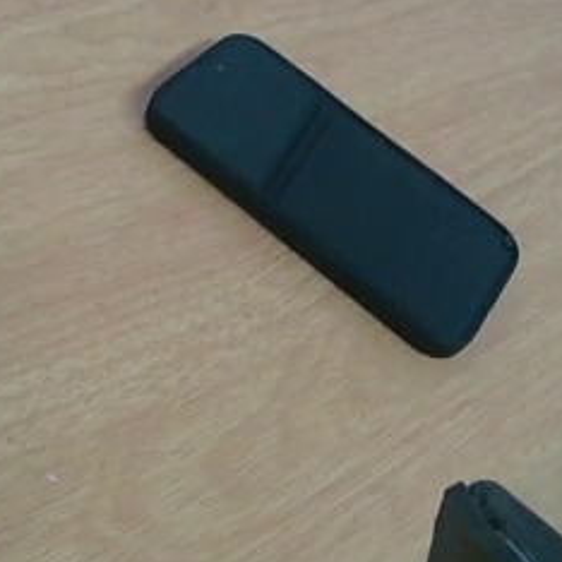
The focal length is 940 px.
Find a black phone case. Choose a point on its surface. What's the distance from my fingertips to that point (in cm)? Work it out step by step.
Where the fingertips would meet: pixel (197, 532), depth ≈ 9.5 cm
Black phone case: pixel (409, 248), depth ≈ 36.4 cm
Ahead = object depth - fingertip depth = 36.4 - 9.5 = 26.9 cm
Right of the fingertips ≈ 8.4 cm
Down from the fingertips ≈ -1.5 cm
Straight-line distance = √(ahead² + right² + down²) = √(26.9² + 8.4² + (-1.5)²) = 28.2 cm
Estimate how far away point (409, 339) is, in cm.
34.8
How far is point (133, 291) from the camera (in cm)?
32.1
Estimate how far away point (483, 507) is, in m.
0.082
